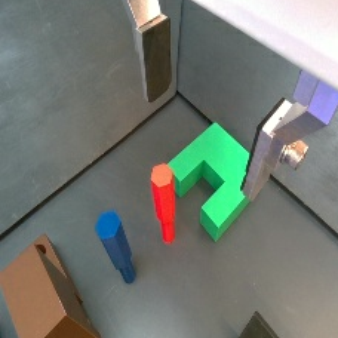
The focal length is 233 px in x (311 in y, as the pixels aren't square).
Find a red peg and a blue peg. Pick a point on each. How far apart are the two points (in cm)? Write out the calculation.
Red peg: at (163, 202), depth ≈ 23.8 cm
Blue peg: at (116, 246), depth ≈ 21.0 cm
Gap across the image ≈ 4.9 cm
Depth gap = 23.8 - 21.0 = 2.8 cm
Total distance = √(gap across the image² + depth gap²) = √(4.9² + 2.8²) = 5.6 cm
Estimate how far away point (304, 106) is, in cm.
10.0
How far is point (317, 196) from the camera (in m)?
0.315
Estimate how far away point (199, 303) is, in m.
0.270
